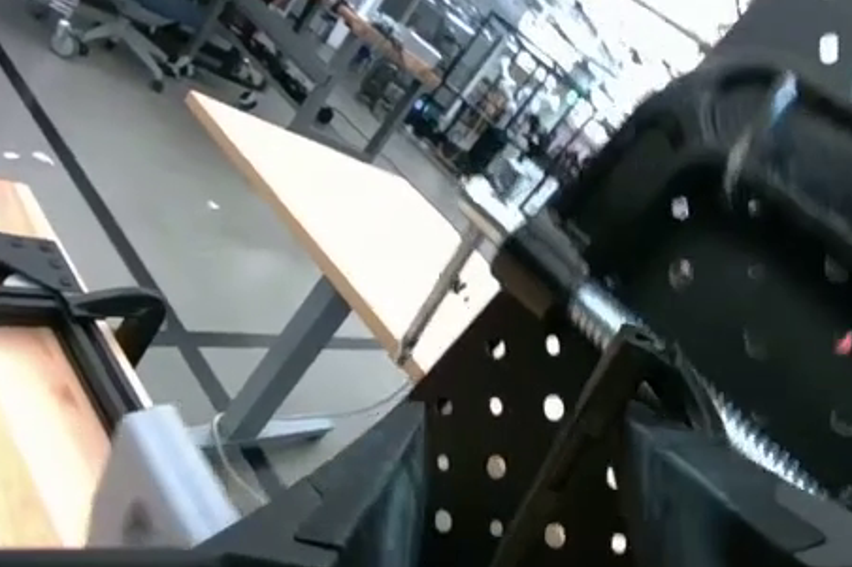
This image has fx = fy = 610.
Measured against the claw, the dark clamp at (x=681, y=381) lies right.
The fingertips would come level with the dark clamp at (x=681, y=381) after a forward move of 3 centimetres.
